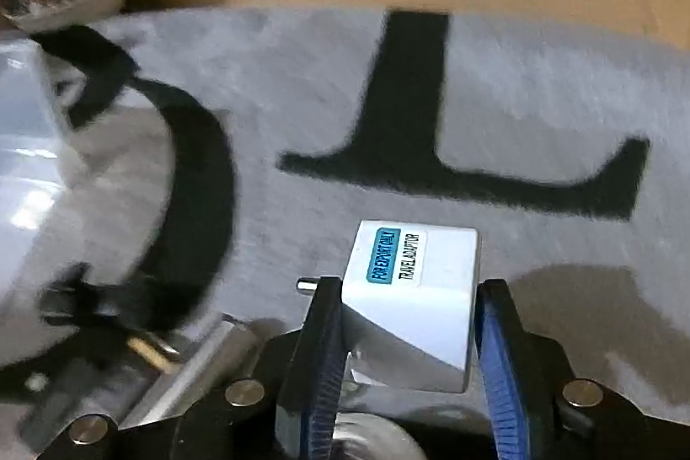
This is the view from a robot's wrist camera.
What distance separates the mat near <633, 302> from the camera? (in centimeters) It's about 18.6 cm away.
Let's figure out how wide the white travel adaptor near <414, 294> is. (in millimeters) About 28 mm across.
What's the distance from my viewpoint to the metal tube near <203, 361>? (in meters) Maybe 0.157 m.
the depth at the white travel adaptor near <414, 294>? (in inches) 4.3 in, roughly.
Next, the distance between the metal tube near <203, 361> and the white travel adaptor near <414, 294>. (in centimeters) Best guess: 9.2 cm.
